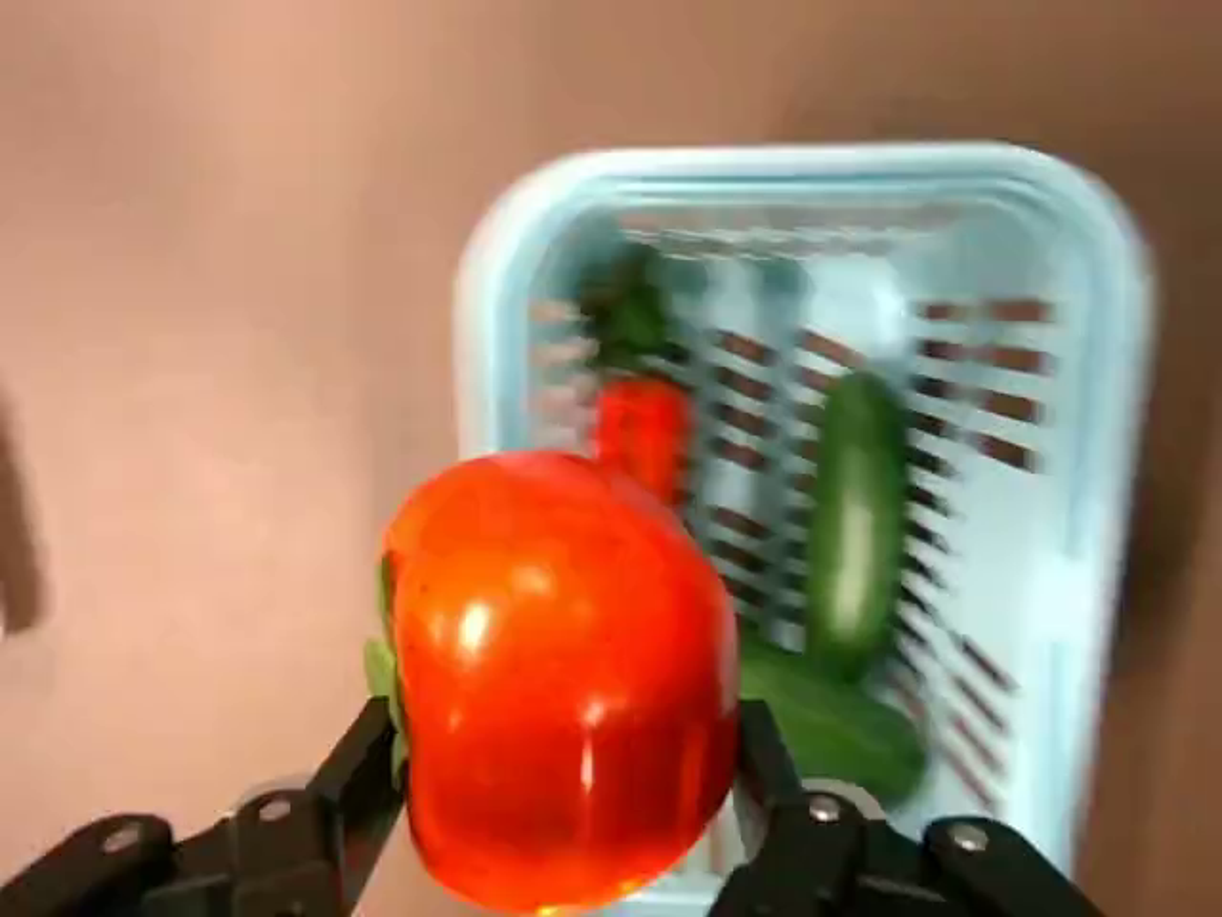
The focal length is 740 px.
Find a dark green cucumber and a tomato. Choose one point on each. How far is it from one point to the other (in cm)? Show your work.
Dark green cucumber: pixel (854, 549), depth ≈ 34.3 cm
Tomato: pixel (566, 648), depth ≈ 11.8 cm
Gap across the image ≈ 12.0 cm
Depth gap = 34.3 - 11.8 = 22.5 cm
Straight-line distance = √(gap across the image² + depth gap²) = √(12.0² + 22.5²) = 25.5 cm
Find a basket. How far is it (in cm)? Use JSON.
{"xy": [978, 272], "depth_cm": 28.0}
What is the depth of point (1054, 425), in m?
0.238
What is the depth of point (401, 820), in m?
0.437
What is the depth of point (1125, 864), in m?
0.412
